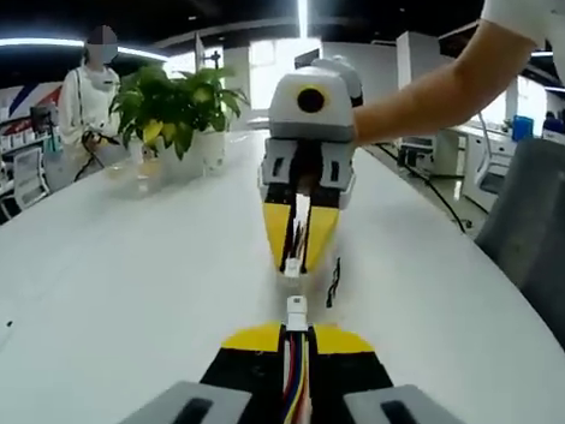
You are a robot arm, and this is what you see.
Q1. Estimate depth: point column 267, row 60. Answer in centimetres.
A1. Roughly 485.4 cm.

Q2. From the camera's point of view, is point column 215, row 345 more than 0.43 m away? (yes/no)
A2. no

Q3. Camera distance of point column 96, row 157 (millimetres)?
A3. Roughly 1018 mm from the viewpoint.

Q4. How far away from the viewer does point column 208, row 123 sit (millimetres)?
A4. 616 mm.

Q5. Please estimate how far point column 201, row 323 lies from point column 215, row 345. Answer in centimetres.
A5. I'd say 3.0 cm.

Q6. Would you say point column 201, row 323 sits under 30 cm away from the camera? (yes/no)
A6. yes

